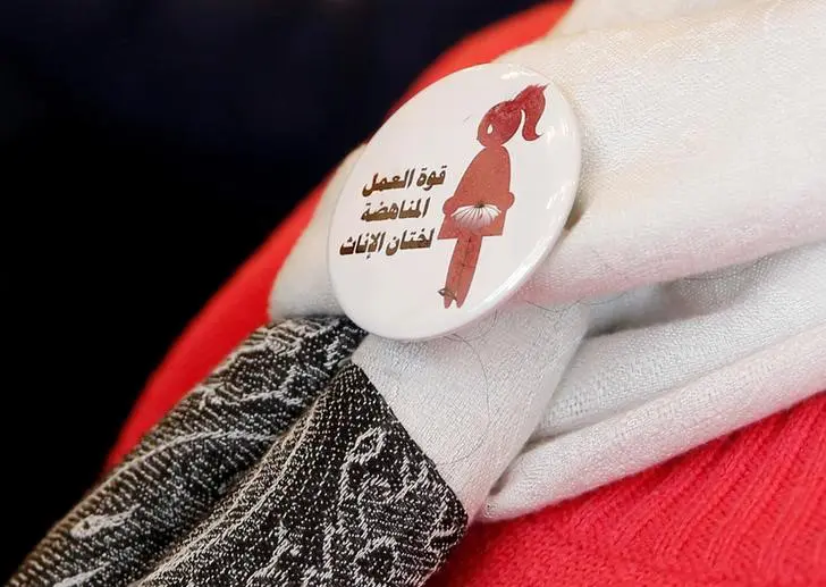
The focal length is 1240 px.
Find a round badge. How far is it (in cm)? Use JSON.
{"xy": [455, 202], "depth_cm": 22.9}
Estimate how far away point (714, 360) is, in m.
0.231
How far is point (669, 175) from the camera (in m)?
0.218
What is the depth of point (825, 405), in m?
0.232
